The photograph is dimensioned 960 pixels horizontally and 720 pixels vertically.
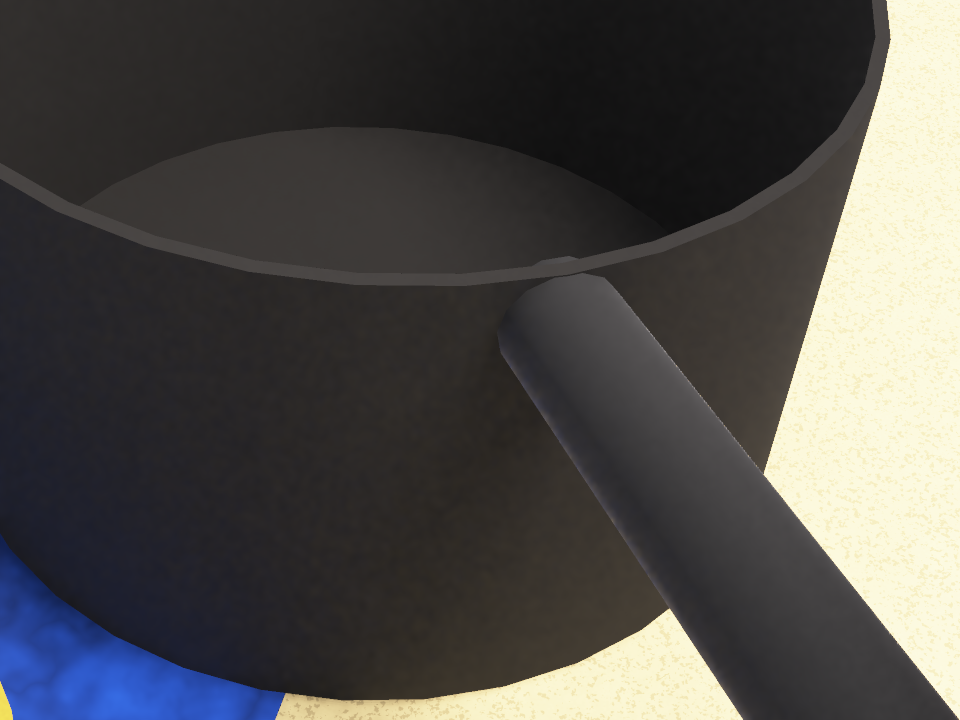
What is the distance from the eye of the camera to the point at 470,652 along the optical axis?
0.367m

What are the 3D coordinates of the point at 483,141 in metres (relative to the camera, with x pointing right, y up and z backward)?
(0.001, 0.060, -0.508)

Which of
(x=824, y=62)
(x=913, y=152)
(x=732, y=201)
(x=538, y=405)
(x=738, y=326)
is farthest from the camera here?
(x=913, y=152)

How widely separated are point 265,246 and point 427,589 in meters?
0.147

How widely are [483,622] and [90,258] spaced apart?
110 millimetres

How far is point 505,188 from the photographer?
494 millimetres

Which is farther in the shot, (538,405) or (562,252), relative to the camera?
(562,252)

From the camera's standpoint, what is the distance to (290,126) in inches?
19.87

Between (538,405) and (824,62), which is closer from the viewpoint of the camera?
(538,405)

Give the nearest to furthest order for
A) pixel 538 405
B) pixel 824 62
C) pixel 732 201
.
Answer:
pixel 538 405, pixel 824 62, pixel 732 201

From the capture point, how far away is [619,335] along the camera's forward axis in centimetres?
28.4

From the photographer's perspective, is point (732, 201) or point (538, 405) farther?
point (732, 201)

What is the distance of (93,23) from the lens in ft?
1.473

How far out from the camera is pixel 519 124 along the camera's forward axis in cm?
50.0

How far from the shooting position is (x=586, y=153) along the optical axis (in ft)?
1.621

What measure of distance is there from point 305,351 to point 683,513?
0.267 feet

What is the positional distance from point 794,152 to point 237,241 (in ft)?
0.473

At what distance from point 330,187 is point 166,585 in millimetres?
159

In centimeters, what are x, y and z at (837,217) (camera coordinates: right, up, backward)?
(7.0, 2.8, -36.0)

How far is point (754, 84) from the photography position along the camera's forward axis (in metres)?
0.434

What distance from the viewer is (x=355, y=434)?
0.317 m

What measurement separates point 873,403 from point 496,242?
4.12 inches

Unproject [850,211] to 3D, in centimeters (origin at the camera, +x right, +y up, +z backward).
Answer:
(10.2, 4.1, -50.5)
